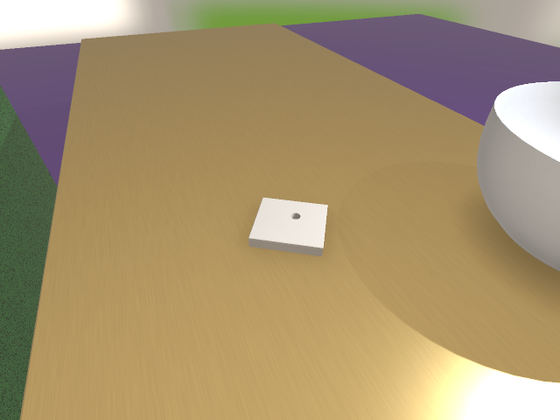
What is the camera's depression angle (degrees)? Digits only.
41

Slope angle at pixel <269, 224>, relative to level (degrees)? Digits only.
0

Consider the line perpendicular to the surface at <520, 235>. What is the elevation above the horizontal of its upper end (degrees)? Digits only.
36

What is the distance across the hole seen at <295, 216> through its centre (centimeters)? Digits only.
1

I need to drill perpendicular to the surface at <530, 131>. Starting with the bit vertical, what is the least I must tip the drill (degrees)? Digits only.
71

